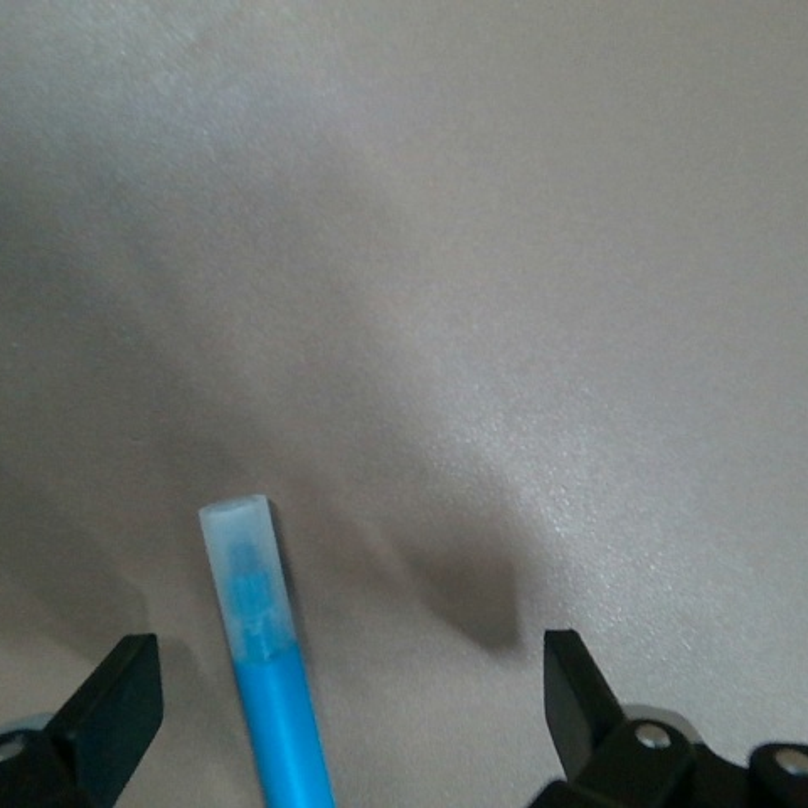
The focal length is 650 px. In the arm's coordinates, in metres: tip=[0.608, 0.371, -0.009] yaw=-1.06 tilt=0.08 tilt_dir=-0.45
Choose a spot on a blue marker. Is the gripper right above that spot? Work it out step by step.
Blue marker: at (270, 682)
Where the gripper would land: (353, 643)
Error right in the picture: about -0.020 m
Error up in the picture: about 0.000 m
Picture right, in the arm's axes = (cos(yaw), sin(yaw)) = (cos(-1.06), sin(-1.06)) = (0.489, -0.872)
Picture up, in the arm's axes = (-sin(yaw), cos(yaw)) = (0.872, 0.489)
Move = error right * picture right + error up * picture up = -0.020 * (0.489, -0.872) + 0.000 * (0.872, 0.489) = (-0.010, 0.017) m
Target = tip + move = (0.608, 0.371) + (-0.010, 0.017) = (0.598, 0.388) m
Length of the move = sqrt((-0.010)^2 + 0.017^2) = 0.01972 m
Lined up (within 0.02 m)? 0.01972 < 0.02, so yes
